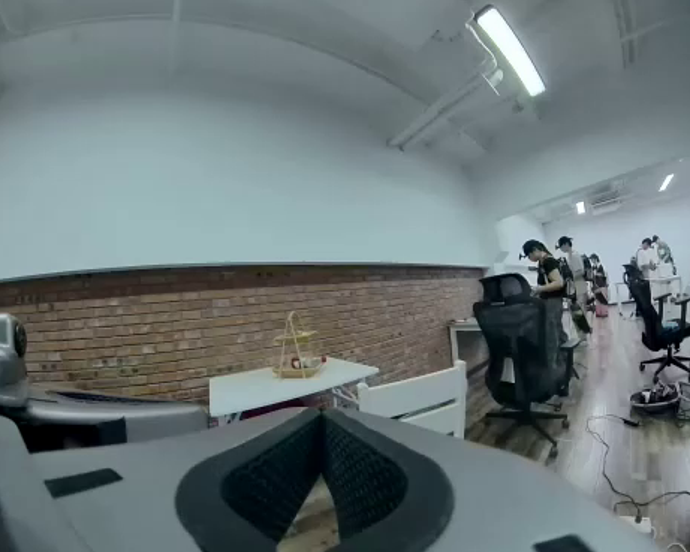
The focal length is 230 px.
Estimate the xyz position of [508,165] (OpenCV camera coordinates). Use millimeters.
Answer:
(2345, -1617, 2818)

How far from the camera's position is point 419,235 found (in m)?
2.256

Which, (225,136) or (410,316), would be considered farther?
(410,316)

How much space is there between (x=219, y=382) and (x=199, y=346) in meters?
0.268

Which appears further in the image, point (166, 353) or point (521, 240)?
point (521, 240)

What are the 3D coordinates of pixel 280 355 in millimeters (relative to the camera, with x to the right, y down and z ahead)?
(-424, 524, 1406)

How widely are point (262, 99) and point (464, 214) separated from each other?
270.7 centimetres

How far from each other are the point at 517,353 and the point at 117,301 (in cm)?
240.9

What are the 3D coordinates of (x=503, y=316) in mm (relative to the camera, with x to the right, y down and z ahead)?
(974, 226, 1248)

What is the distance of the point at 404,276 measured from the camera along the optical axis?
219.3 cm

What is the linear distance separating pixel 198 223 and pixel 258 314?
680mm

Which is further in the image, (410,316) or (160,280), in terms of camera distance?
(410,316)

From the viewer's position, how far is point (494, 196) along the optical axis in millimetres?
3031

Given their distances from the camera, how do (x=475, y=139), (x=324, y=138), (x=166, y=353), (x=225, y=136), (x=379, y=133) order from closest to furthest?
(x=166, y=353) → (x=225, y=136) → (x=324, y=138) → (x=379, y=133) → (x=475, y=139)

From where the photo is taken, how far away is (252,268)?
1431 millimetres

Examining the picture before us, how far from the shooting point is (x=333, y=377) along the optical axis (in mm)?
1038

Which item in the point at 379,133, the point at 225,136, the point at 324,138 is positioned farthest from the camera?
the point at 379,133

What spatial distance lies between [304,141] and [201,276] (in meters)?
1.328

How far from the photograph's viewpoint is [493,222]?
3.075 m

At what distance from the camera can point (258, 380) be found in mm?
1063

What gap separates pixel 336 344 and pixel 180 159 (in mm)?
1682

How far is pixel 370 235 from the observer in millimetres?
1884

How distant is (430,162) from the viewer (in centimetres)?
274.1
